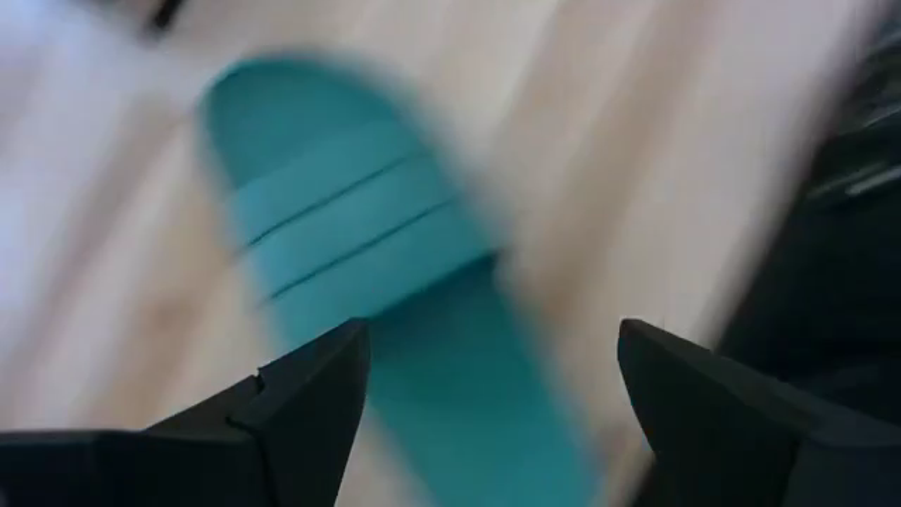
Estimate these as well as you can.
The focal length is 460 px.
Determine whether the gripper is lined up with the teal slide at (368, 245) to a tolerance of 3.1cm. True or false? False.
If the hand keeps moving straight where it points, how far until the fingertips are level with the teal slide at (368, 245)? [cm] 6.8cm.
